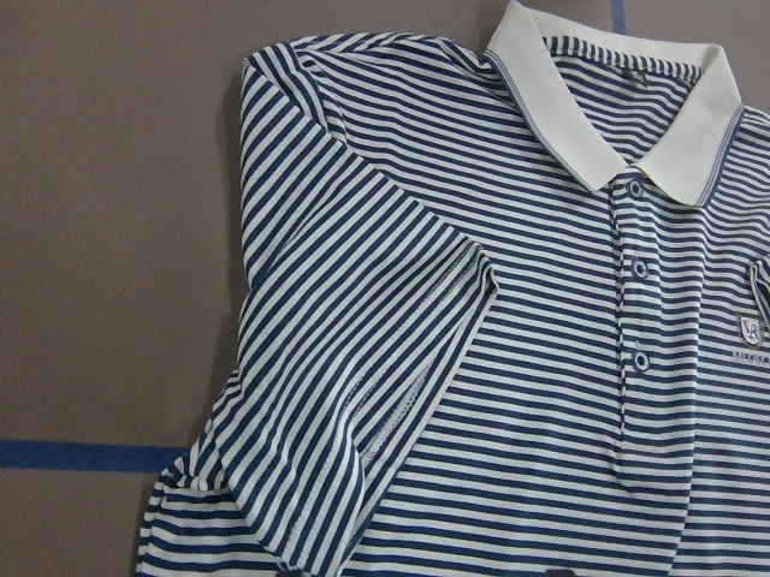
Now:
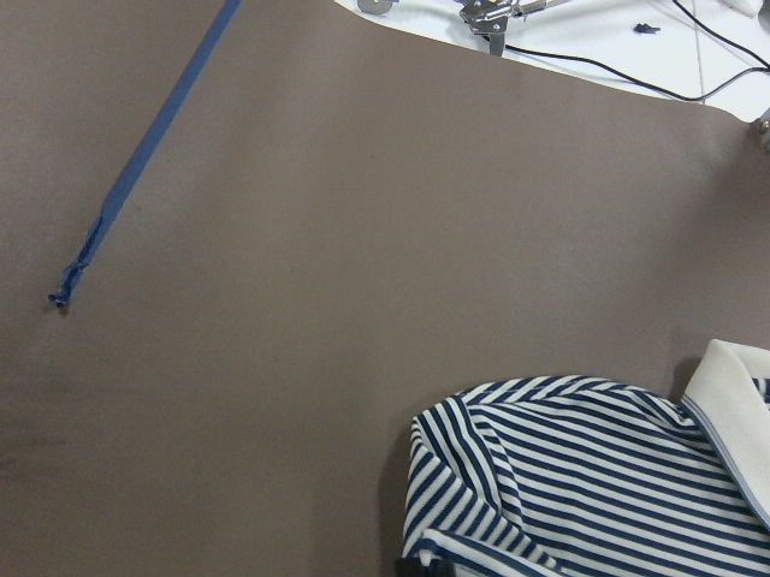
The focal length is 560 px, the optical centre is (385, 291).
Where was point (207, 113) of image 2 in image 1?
out of view
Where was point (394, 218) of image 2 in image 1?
out of view
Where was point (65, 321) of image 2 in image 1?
out of view
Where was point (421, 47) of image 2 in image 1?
out of view
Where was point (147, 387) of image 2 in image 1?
out of view
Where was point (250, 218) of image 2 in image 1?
out of view
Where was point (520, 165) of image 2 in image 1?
out of view
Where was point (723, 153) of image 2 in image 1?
out of view
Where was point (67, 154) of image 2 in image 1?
out of view
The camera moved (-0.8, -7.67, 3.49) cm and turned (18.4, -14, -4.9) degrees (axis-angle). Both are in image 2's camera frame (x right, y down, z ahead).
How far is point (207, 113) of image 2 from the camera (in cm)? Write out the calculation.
Match in image 1: out of view, so can't triangulate
Depth by eye: about 32.6 cm
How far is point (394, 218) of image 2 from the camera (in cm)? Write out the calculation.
Match in image 1: out of view, so can't triangulate
Depth by eye: about 30.9 cm
